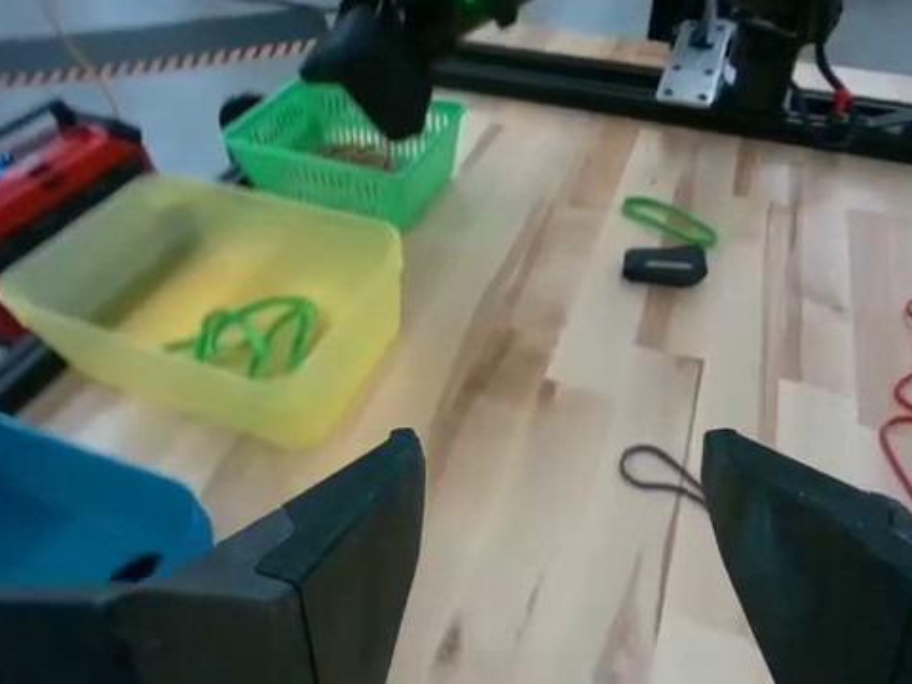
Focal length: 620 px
(1) From the camera's view, compared with the blue bin at (25, 512), is the yellow basket at (190, 247) right or left? Answer in JSON.
Solution: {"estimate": "right"}
(2) As seen in this image, should the gripper go down or up to get clear of the blue bin at (25, 512)? Answer in JSON.
Solution: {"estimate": "up"}
(3) Measured from the yellow basket at (190, 247), is the blue bin at (25, 512) up or down in the camera frame? Answer in JSON.
Solution: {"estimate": "down"}
